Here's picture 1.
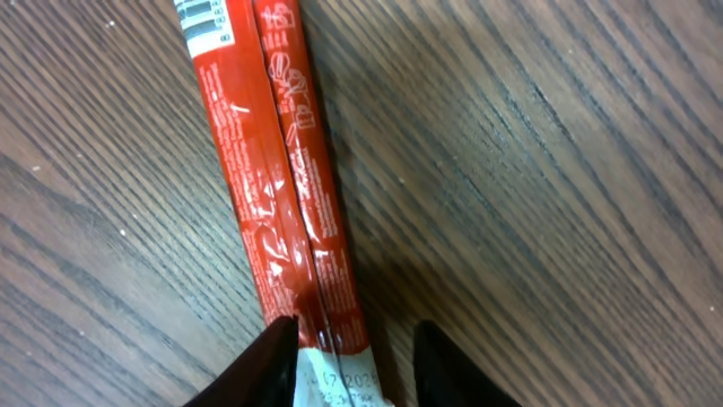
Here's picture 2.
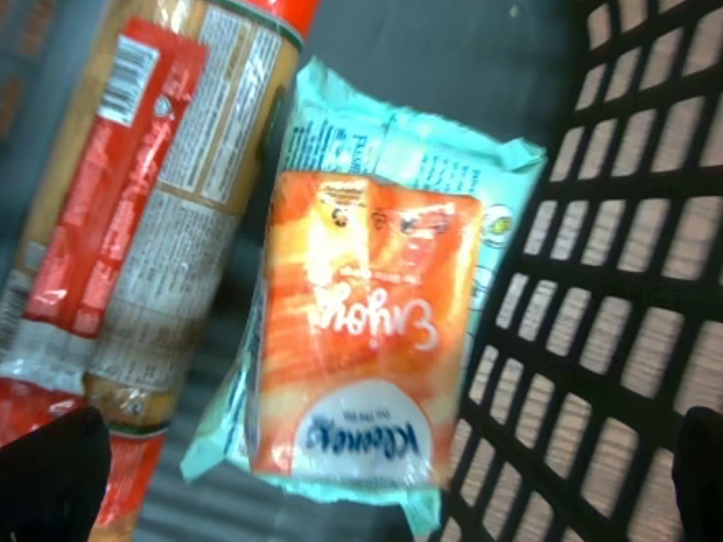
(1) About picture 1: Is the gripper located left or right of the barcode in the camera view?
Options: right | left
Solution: right
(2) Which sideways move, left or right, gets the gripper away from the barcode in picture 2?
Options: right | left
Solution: right
